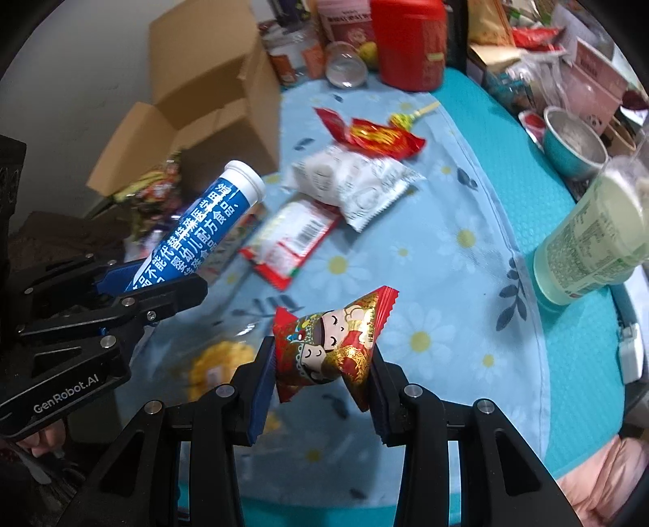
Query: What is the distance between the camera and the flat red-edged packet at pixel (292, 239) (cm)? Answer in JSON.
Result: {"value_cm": 21.6}
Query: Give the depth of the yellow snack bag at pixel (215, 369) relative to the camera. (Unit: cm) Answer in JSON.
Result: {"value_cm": 17.5}
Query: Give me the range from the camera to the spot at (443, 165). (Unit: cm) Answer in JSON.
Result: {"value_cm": 20.8}
